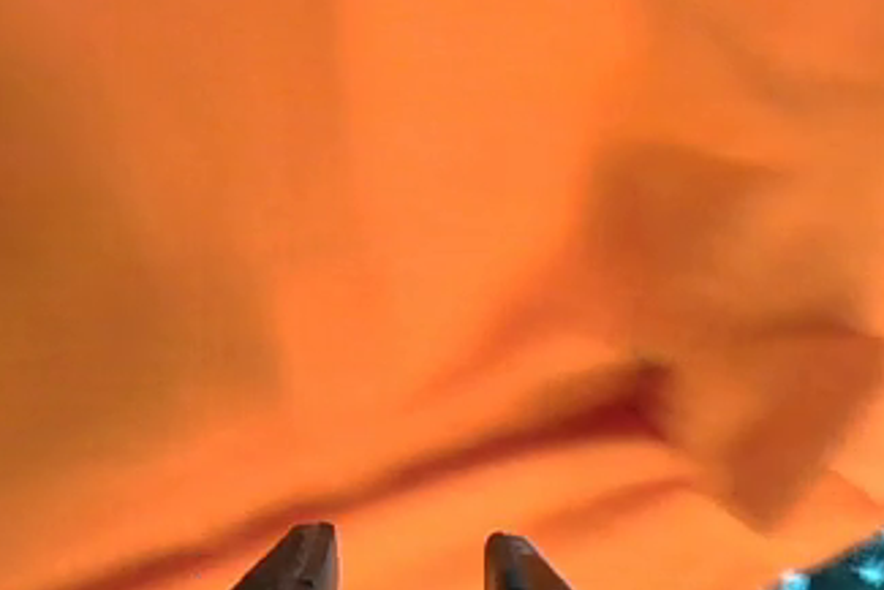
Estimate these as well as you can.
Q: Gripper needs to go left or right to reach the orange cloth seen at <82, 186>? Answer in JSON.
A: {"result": "left"}
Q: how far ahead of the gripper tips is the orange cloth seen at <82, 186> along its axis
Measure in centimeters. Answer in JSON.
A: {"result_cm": 2.5}
